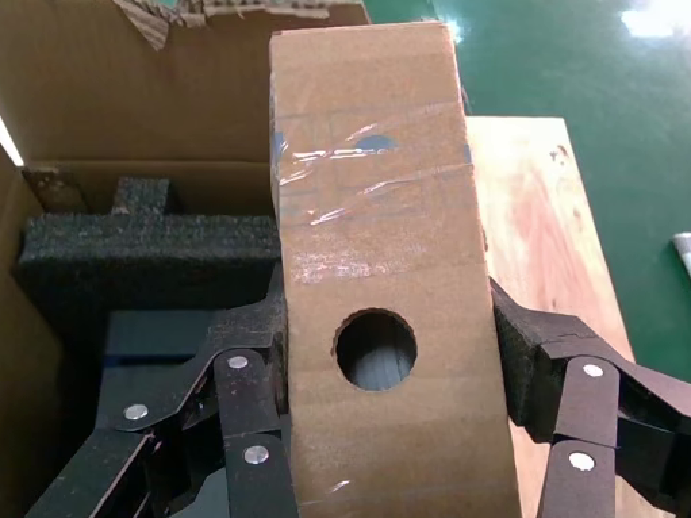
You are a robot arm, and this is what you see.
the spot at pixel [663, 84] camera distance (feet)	5
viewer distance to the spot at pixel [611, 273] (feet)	4
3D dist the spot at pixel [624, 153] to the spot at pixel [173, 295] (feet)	5
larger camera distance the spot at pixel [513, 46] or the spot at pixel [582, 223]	spot at pixel [513, 46]
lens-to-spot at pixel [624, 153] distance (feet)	5
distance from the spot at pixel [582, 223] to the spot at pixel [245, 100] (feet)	3
